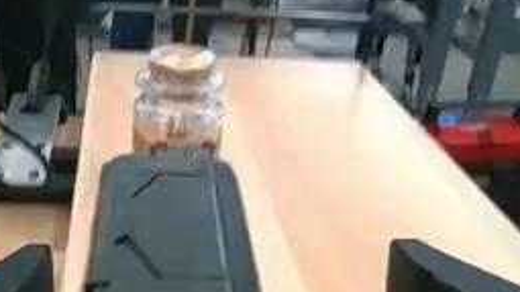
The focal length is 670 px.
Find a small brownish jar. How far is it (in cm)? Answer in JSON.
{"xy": [178, 84], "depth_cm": 28.5}
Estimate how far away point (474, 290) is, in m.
0.08
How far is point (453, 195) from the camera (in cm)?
32.1
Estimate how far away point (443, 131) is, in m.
1.95
